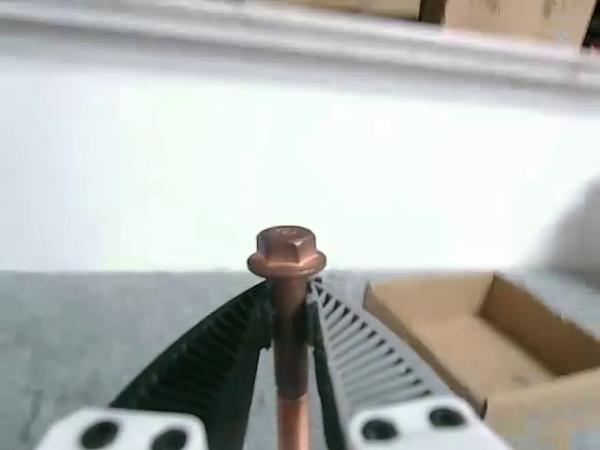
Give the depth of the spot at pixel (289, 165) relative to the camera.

The depth is 45.9 cm.

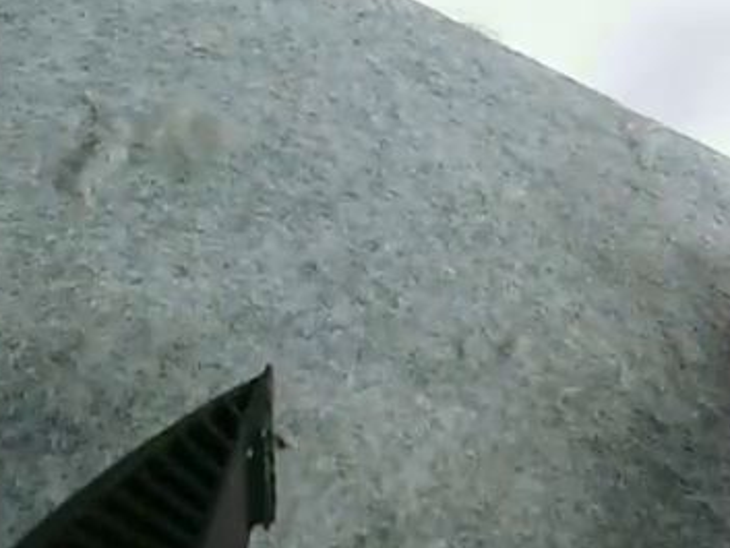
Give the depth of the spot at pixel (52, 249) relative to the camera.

The depth is 25.1 cm.

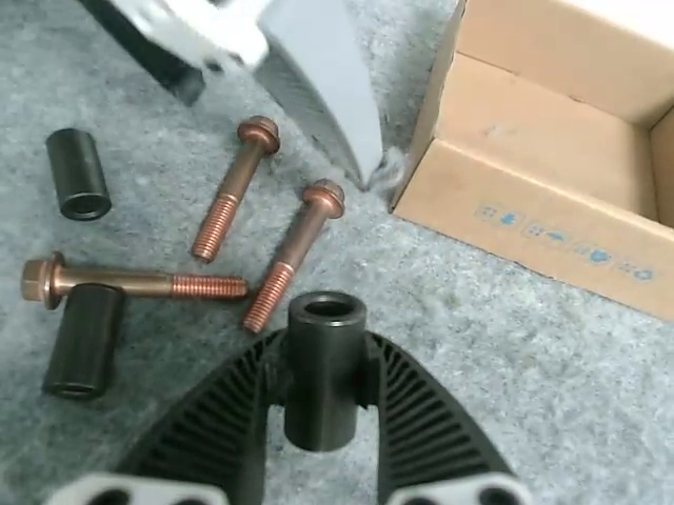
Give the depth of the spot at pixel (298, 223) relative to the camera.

The depth is 20.2 cm.

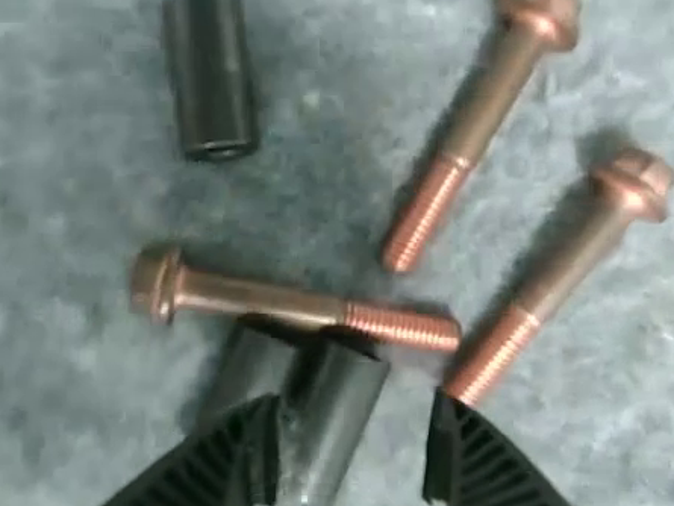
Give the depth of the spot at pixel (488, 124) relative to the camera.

The depth is 15.8 cm.

